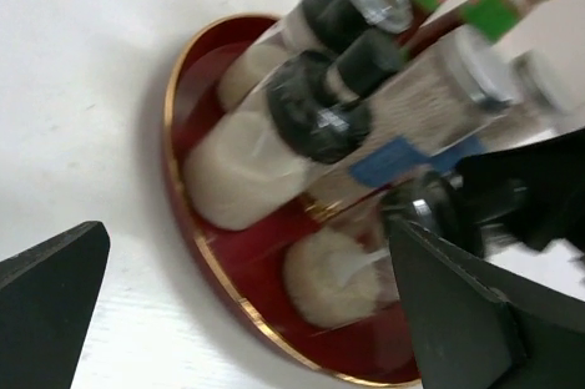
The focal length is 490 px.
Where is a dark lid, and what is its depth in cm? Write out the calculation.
Position in the image: (323, 134)
Edges: (281, 67), (348, 154)
Span in pixels = sqrt((348 - 281)^2 + (154 - 67)^2) = 110 px
Physical span ≈ 5.4 cm
Distance = focal length * physical span / span in pixels = 490 * 5.4 / 110 = 24.1 cm
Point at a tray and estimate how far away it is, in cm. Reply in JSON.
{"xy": [369, 352], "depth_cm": 32.9}
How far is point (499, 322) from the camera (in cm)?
8.1
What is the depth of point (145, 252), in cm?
26.7
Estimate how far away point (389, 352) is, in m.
0.340
